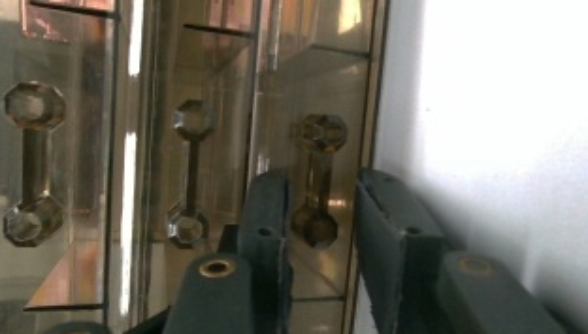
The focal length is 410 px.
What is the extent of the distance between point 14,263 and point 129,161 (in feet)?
0.115

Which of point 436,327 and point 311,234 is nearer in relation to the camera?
point 436,327

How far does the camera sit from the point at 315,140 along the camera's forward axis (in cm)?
11.1

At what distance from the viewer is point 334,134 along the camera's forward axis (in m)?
0.112

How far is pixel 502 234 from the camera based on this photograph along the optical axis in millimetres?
77

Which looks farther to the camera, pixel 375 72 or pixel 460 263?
pixel 375 72

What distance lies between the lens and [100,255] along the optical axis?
0.321 feet

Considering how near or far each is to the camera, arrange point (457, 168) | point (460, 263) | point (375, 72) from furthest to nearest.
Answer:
1. point (375, 72)
2. point (457, 168)
3. point (460, 263)

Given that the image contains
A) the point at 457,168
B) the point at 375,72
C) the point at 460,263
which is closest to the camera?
the point at 460,263

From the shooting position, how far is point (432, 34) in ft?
0.326

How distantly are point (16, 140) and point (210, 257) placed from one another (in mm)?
53

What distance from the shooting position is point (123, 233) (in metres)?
0.099

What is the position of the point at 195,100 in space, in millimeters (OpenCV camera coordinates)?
(-23, -15, 94)

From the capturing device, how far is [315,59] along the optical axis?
110mm

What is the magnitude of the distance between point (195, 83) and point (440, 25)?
0.195 feet

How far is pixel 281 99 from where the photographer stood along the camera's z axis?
10.8 centimetres

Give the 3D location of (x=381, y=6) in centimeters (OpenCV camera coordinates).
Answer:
(2.4, -4.4, 11.5)

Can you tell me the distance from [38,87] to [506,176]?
9.7 cm

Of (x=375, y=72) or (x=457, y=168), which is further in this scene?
(x=375, y=72)

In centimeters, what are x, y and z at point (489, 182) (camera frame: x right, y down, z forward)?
(3.8, 0.3, 8.0)

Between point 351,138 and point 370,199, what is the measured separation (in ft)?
0.105

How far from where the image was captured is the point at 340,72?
0.369 feet
